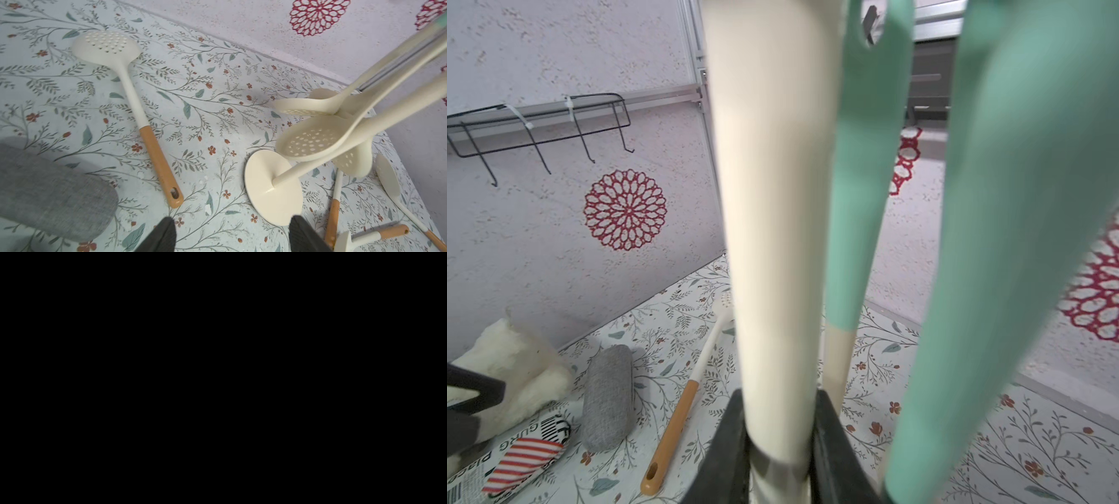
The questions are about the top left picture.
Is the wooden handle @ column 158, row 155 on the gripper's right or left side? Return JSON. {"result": "left"}
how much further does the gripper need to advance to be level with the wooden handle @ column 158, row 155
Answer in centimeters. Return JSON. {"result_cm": 16.5}
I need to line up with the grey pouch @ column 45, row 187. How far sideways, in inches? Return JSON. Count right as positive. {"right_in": -8.4}
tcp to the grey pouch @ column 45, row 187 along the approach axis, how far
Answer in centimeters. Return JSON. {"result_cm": 8.9}
